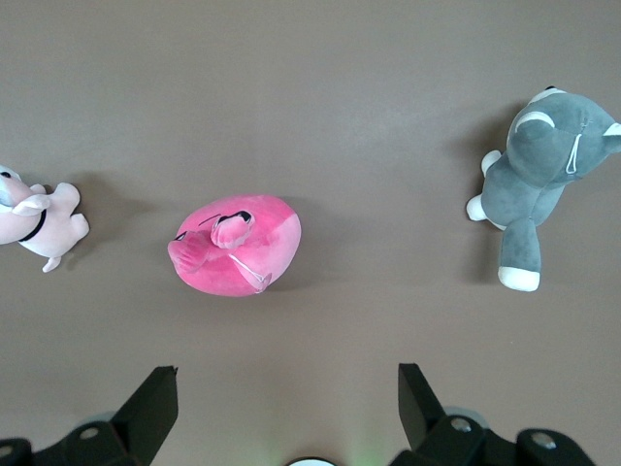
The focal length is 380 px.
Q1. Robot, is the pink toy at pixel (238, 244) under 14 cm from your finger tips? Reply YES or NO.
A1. NO

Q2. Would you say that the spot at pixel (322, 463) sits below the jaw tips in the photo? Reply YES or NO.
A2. YES

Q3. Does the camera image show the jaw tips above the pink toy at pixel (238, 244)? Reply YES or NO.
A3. NO

